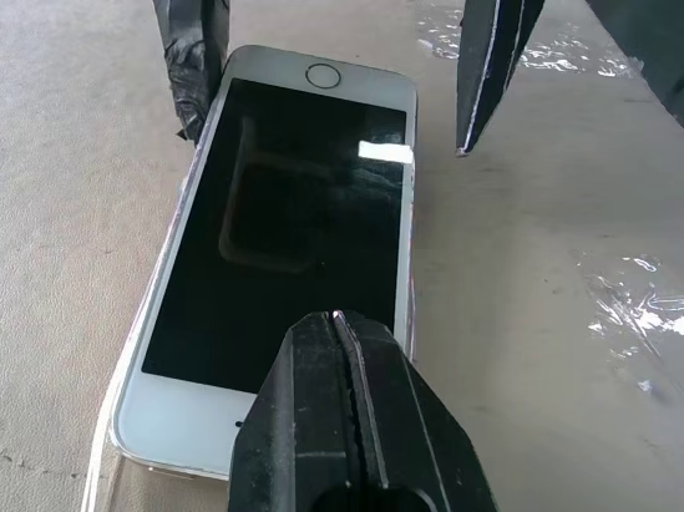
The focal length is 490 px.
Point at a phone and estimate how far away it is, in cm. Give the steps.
Pixel: (289, 229)
Endpoints: (168, 232), (410, 319)
Apparent size = sqrt((410 - 168)**2 + (319 - 232)**2) = 257 px
Actual size ~ 6.0 cm
Depth = focal length * actual size / apparent size = 490 * 6.0 / 257 = 11.4 cm
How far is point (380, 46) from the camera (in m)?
0.198
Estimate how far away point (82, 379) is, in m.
0.105
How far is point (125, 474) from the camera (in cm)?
9.5
